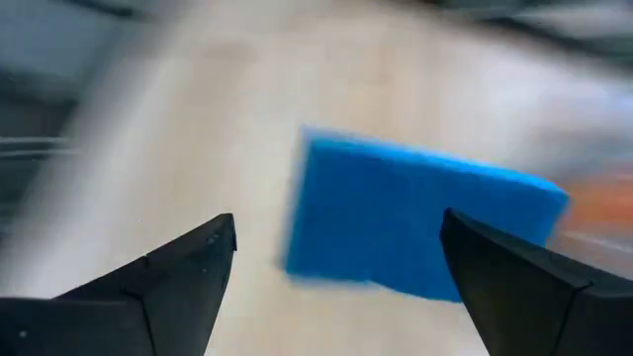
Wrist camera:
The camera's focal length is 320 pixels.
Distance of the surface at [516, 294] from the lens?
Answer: 73 mm
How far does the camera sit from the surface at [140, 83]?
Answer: 334 mm
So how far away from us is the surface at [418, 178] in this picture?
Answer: 127 mm
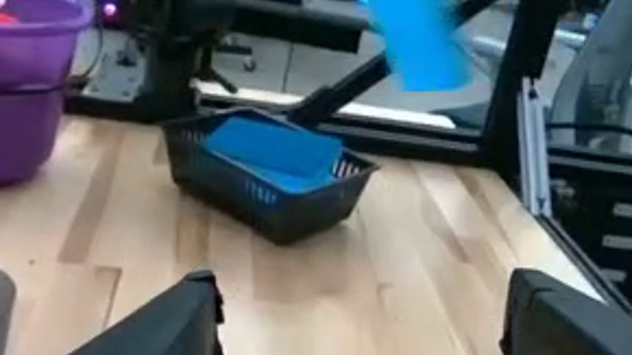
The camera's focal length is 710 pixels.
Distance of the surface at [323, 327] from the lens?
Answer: 447 mm
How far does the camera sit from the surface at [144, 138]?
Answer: 689 mm
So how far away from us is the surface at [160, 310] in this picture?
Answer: 90 mm
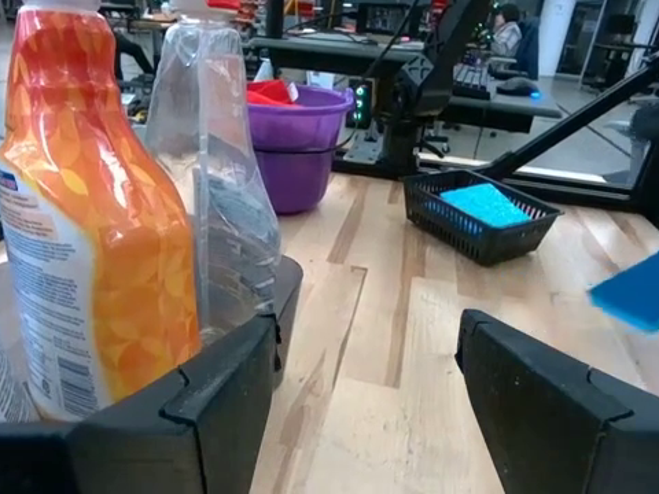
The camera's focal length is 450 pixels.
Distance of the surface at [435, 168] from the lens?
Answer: 715 mm
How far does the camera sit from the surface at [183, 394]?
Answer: 65 mm
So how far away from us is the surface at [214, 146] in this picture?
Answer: 238 mm
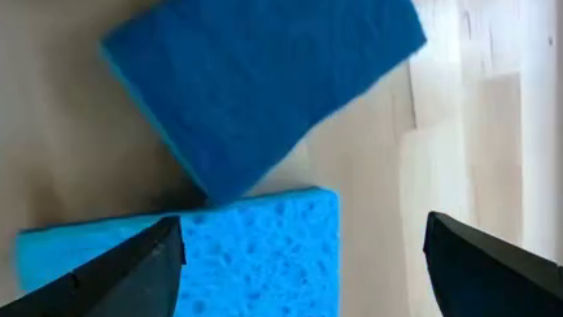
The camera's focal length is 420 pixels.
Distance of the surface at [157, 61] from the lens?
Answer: 126 mm
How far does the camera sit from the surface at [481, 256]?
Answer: 82 mm
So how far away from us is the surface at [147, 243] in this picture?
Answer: 87 mm
